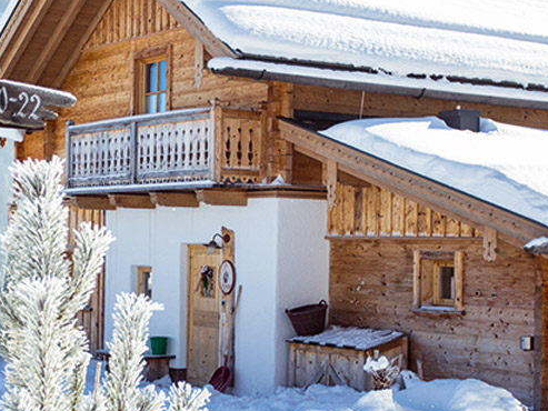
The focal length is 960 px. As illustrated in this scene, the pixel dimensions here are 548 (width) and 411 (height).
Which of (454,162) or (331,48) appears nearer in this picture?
(454,162)

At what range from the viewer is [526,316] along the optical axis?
12668 millimetres

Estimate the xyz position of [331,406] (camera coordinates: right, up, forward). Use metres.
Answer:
(0.68, -2.44, 11.98)

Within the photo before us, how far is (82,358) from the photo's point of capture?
4388 mm

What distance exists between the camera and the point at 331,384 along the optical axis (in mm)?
13613

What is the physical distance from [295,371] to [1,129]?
7.93 m

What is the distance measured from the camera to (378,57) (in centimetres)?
1551

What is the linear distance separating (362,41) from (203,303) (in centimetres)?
500

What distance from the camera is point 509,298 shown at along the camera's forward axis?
12846 mm

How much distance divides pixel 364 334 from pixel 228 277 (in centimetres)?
240

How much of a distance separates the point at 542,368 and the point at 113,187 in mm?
7482

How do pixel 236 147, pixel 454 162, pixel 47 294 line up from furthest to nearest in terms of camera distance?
pixel 236 147 > pixel 454 162 > pixel 47 294

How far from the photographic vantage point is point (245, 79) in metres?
14.8

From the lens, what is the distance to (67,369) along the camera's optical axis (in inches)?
166

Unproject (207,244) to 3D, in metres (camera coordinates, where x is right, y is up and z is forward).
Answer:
(-1.09, -0.64, 15.69)

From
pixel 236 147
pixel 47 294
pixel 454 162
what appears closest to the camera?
pixel 47 294

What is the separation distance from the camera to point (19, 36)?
1807 centimetres

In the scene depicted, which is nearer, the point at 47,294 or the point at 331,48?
the point at 47,294

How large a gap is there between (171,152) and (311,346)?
3916 millimetres

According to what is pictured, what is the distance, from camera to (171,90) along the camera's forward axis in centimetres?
1708

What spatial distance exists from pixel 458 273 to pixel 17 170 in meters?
9.75

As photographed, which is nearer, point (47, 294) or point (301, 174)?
point (47, 294)

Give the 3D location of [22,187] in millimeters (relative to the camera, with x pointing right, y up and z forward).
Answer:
(-1189, 87, 4450)
